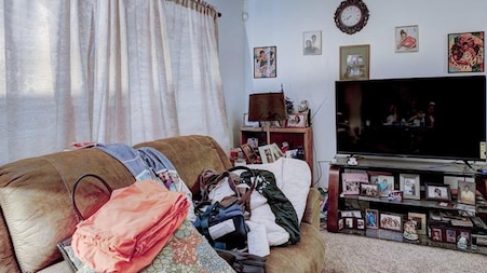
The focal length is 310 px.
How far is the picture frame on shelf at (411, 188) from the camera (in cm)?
263.9
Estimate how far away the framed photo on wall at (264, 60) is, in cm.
356.8
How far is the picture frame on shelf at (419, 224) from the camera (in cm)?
260.2
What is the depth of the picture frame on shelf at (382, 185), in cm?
271.1
